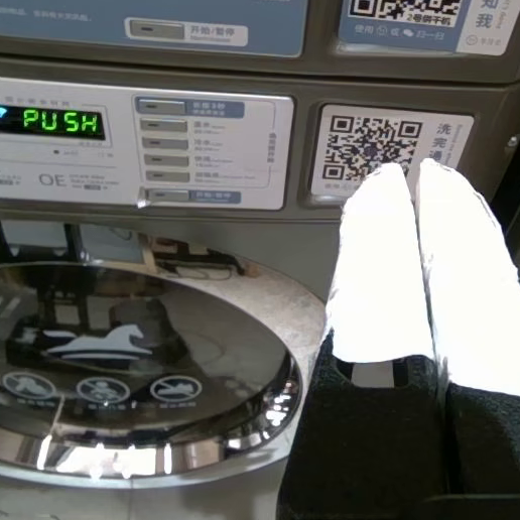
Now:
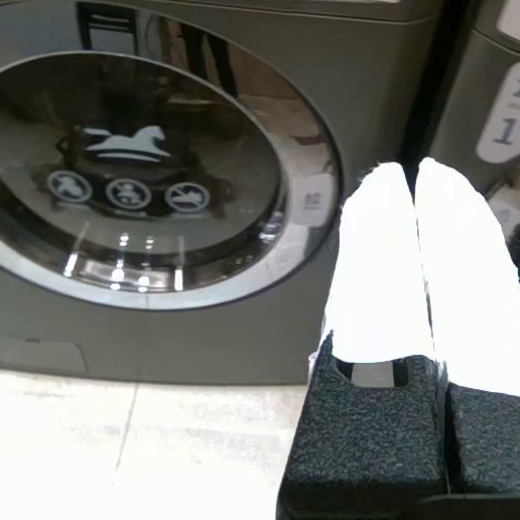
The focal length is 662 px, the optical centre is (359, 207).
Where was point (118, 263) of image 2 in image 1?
[96, 452]
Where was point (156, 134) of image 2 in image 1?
[133, 333]
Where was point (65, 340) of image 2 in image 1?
[37, 513]
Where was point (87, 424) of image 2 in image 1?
out of view
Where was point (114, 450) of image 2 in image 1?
out of view
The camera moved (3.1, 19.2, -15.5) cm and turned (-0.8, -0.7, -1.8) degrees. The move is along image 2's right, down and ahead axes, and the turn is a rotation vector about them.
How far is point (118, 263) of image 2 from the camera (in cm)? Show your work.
In image 1: (96, 452)
Lens distortion: small
Without the rotation = (96, 452) rotated by (0.8, 0.7, 1.8) degrees = (99, 432)
Parallax in y = 432 - 263 = 169 px
Pixels from centre = 432 - 207 = 225 px
Depth = (focal length * move down - pixels from centre * move ahead) / parallax = (662 * 19.2 - 225 * (-15.5)) / 169 = (12710.4 - (-3487.5)) / 169 = 16197.9 / 169 = 95.8 cm
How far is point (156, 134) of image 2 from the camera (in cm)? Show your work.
In image 1: (133, 333)
Lens distortion: small
Without the rotation = (133, 333) rotated by (0.8, 0.7, 1.8) degrees = (139, 316)
Parallax in y = 316 - 134 = 182 px
Pixels from centre = 316 - 207 = 109 px
Depth = (focal length * move down - pixels from centre * move ahead) / parallax = (662 * 19.2 - 109 * (-15.5)) / 182 = (12710.4 - (-1689.5)) / 182 = 14399.9 / 182 = 79.1 cm
